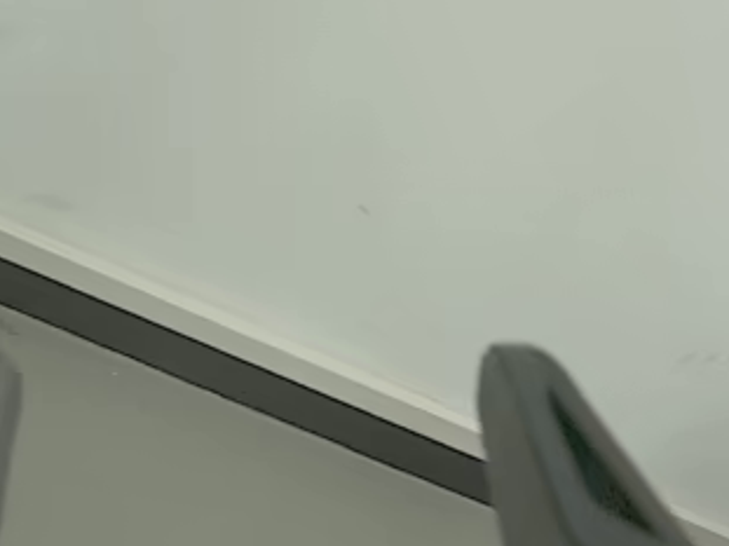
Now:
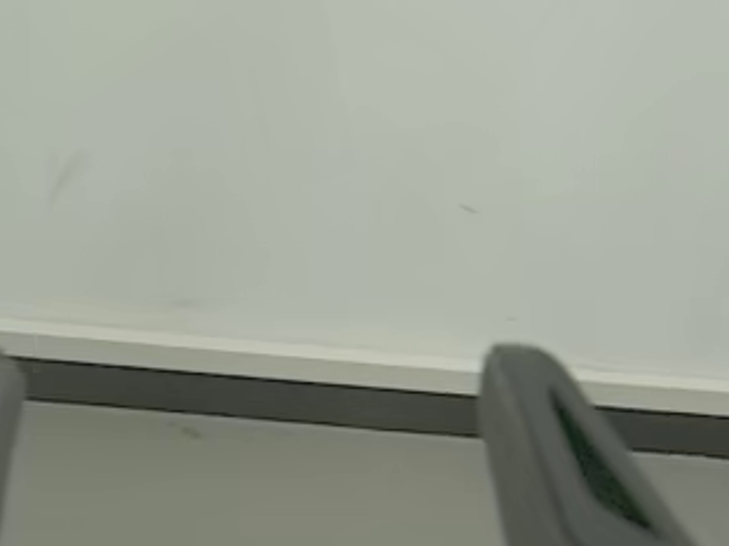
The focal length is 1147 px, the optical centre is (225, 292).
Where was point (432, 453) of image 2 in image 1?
[232, 420]
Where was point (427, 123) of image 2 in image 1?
[354, 114]
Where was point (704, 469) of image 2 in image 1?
[488, 521]
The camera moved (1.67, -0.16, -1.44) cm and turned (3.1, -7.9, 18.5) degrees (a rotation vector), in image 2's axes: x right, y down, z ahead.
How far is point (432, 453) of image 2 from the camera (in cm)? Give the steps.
Match in image 1: (232, 420)
Lens distortion: small
With the camera's turn undone = (232, 420) rotated by (-3.1, 7.9, -18.5) degrees = (441, 450)
Disparity in x = 441 - 432 = 9 px, too small to triangulate
Depth by eye ≈ 86.8 cm
